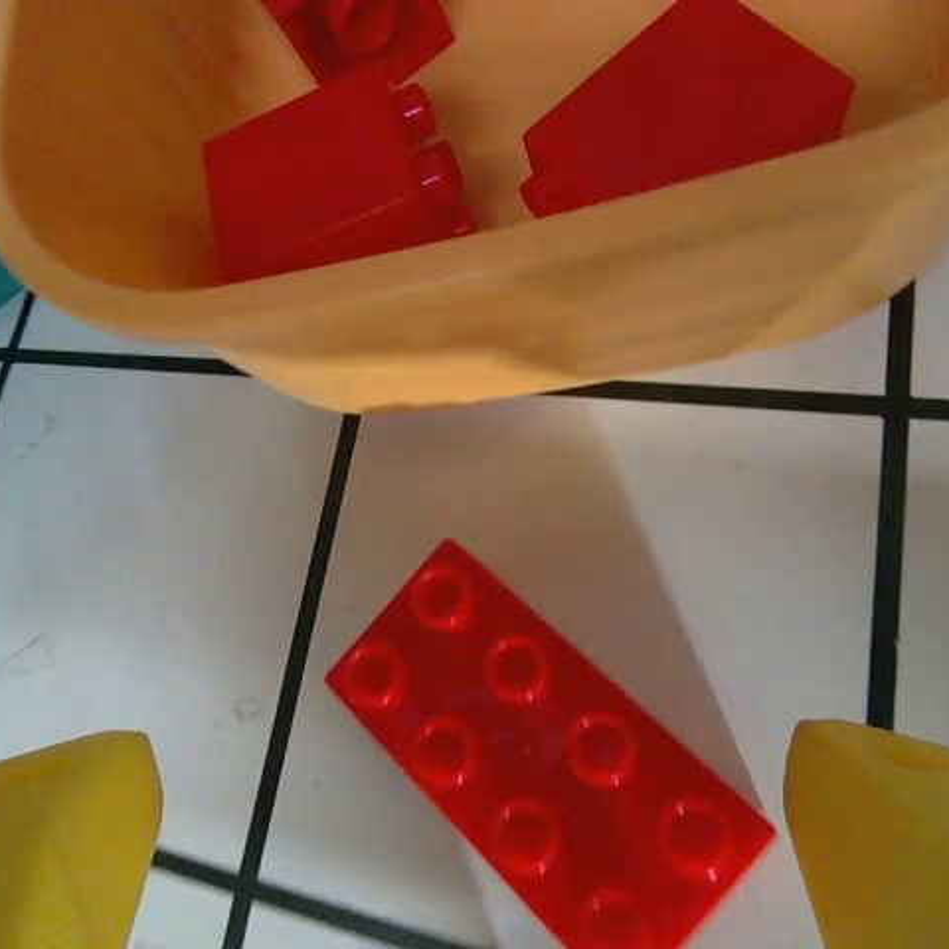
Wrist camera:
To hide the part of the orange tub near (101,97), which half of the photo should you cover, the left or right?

Left.

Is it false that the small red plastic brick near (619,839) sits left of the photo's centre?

Yes.

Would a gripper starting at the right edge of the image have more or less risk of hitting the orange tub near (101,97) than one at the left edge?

Less.

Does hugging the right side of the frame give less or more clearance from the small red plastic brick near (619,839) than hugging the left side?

Less.

